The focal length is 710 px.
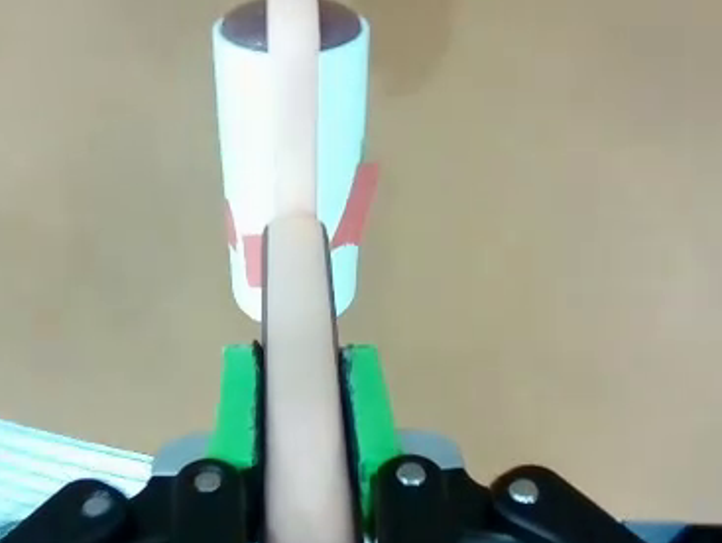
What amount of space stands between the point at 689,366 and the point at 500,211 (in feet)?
0.587

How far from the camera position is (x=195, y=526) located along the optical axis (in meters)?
0.106

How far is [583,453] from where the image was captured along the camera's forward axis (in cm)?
47.4

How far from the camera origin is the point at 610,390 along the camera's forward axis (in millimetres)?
444

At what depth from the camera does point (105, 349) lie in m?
0.438

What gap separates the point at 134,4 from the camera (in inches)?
12.81

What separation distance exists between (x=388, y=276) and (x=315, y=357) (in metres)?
0.261

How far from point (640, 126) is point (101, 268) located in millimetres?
315

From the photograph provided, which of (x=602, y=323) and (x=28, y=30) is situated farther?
(x=602, y=323)

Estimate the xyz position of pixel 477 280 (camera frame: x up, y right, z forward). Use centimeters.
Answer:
(-0.5, 6.6, 40.3)

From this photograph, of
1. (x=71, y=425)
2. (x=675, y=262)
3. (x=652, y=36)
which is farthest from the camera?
(x=71, y=425)

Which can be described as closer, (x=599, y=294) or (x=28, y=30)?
(x=28, y=30)

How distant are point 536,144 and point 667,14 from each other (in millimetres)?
97

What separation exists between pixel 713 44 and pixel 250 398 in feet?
1.017

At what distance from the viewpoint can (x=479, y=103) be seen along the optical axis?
1.145 feet

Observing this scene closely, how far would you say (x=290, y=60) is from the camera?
0.157 meters

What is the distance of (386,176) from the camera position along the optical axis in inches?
14.60

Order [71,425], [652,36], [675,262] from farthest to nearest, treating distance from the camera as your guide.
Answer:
1. [71,425]
2. [675,262]
3. [652,36]

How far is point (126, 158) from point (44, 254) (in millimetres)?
90

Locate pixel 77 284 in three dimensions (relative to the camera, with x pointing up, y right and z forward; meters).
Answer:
(-0.009, -0.172, 0.413)

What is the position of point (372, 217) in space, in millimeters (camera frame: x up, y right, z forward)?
(29, 6, 384)

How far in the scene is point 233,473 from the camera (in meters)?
0.119

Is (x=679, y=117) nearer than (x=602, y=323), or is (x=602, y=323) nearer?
(x=679, y=117)
